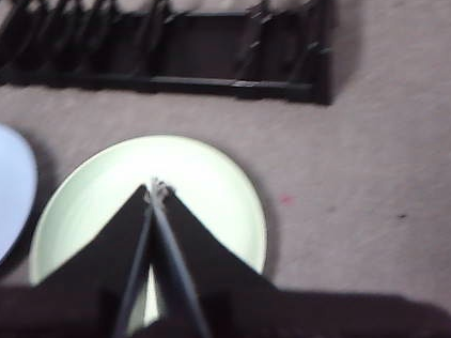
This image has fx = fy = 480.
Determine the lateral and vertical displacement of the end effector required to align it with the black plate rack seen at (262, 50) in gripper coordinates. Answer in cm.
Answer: Shift 11.1 centimeters right and 6.1 centimeters down.
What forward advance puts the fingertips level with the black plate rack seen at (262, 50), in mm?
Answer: Roughly 379 millimeters.
